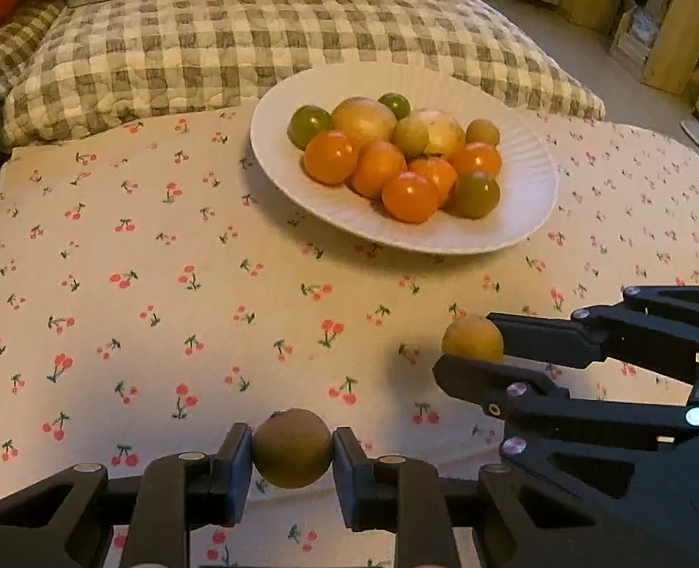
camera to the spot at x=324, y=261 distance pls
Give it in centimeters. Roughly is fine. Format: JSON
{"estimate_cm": 29}
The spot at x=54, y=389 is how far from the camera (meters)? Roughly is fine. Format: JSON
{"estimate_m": 0.22}
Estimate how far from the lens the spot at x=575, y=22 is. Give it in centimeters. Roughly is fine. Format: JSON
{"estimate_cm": 197}
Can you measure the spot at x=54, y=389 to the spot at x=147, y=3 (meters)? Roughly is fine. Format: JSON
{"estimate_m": 0.37}
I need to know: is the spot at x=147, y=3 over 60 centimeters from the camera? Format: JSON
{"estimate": false}
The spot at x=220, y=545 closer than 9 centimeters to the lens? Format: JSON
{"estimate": false}
